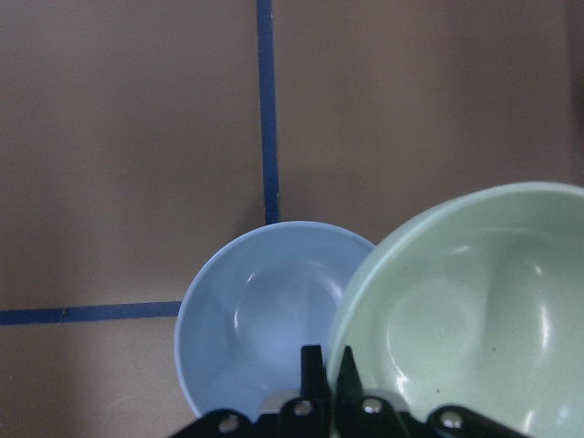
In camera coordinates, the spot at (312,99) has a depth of 27.9 centimeters.
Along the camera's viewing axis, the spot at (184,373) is 23.3 centimeters out.
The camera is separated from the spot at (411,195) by 28.3 centimeters.
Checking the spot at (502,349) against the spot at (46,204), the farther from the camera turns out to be the spot at (46,204).
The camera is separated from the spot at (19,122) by 27.6 centimeters.
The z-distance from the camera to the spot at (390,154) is 28.1 centimeters.
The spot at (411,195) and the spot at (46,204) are 24.2 centimeters apart.
